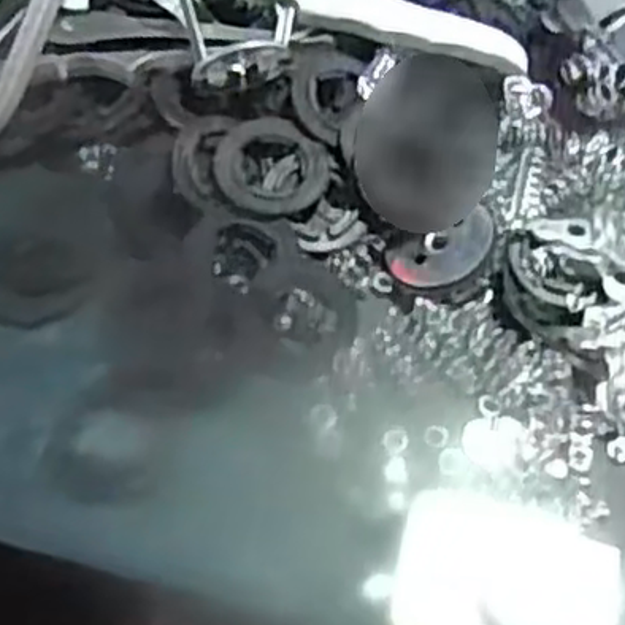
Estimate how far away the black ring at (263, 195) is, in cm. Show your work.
Endpoints: (211, 165), (332, 165)
True size ≈ 5.1 cm
Size in pixels = 332 − 211 = 121 px
Focal length ≈ 1040 px
Distance = focal length × true size ÷ size in pixels = 1040 × 5.1 ÷ 121 = 43.8 cm
